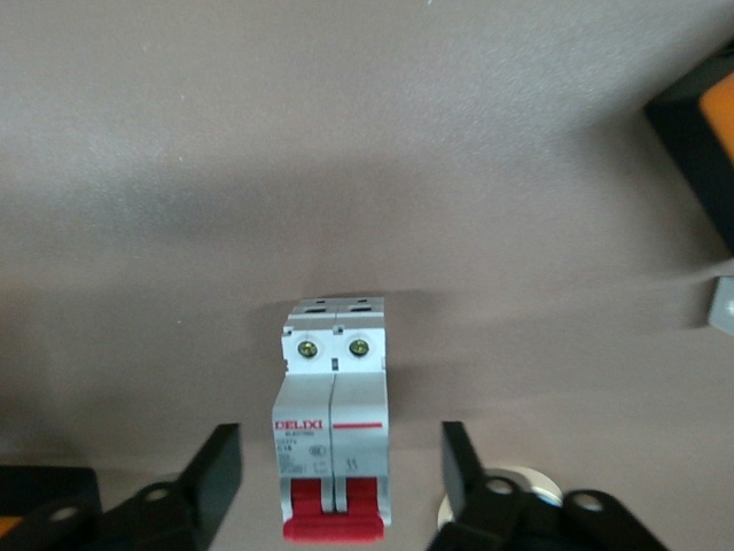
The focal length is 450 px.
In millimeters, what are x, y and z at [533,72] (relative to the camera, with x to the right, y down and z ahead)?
(61, -76, 164)

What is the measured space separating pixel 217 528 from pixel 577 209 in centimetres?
17.0

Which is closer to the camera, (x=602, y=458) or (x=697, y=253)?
(x=697, y=253)

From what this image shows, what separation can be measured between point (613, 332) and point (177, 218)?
0.191 metres

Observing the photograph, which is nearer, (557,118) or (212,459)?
(212,459)

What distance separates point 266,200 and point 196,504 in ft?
0.365

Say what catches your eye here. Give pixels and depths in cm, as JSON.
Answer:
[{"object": "breaker", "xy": [333, 418], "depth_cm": 13.4}]

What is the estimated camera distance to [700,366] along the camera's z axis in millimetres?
195

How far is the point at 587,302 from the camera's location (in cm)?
18.8

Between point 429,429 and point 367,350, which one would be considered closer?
point 367,350

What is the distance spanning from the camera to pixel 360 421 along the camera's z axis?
0.133 meters

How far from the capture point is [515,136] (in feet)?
0.560

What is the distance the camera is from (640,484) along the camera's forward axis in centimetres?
21.3

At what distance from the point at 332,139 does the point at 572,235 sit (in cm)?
10.5

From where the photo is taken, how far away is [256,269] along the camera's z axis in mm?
187

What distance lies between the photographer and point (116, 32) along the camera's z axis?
0.538ft

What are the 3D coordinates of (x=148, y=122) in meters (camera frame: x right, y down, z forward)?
(-0.086, -0.061, 0.172)

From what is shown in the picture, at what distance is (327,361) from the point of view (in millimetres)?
152
